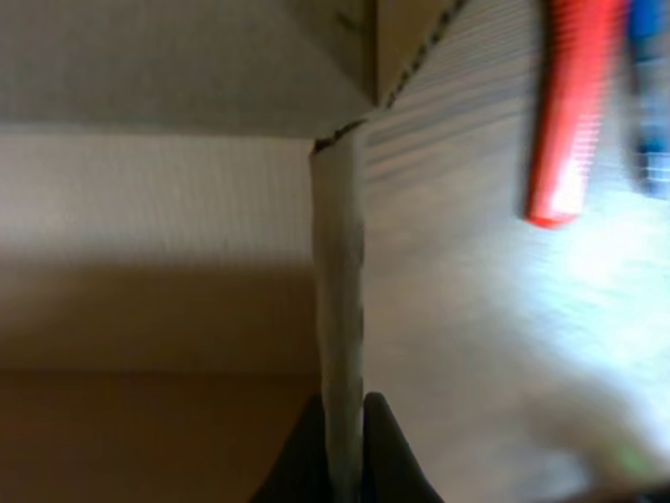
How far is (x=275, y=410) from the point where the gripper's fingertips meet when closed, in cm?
9.6

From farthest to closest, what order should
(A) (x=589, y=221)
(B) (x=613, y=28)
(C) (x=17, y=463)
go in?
(A) (x=589, y=221) → (B) (x=613, y=28) → (C) (x=17, y=463)

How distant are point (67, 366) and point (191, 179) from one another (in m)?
0.109

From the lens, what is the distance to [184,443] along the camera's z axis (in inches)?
6.80

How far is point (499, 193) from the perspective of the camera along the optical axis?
0.846 feet

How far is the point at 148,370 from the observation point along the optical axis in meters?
0.200

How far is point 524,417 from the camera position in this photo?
1.002 feet

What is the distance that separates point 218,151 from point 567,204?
0.202 metres

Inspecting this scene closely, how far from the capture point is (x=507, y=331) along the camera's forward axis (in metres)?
0.285

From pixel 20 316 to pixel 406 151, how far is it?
19.6 centimetres

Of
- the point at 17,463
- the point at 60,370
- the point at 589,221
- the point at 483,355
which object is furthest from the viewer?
the point at 483,355

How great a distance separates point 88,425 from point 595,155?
0.285 metres

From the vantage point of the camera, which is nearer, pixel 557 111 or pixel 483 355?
pixel 557 111

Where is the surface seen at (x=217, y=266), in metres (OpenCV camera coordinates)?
(-0.044, 0.006, 0.174)

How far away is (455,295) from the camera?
0.275 metres

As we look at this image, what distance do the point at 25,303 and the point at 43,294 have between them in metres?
0.010

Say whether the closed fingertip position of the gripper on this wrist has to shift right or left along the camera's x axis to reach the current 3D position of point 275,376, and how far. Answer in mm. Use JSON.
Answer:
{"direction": "left", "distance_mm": 28}

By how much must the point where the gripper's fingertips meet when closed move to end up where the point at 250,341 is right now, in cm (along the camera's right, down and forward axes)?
(-3.7, 0.3, 9.4)

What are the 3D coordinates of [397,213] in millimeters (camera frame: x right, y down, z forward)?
(36, -22, 258)

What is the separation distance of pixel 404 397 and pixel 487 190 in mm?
142

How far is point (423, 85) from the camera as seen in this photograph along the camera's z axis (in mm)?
238

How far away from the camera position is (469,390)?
296 millimetres

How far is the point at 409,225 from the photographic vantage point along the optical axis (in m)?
0.261

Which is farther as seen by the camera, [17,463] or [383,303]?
[383,303]

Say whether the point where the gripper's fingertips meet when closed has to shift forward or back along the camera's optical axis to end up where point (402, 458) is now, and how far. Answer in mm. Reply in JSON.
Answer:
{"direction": "back", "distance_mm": 30}

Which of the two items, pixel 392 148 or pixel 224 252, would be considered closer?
pixel 224 252

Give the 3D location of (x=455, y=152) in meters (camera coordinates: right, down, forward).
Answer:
(0.067, -0.055, 0.250)
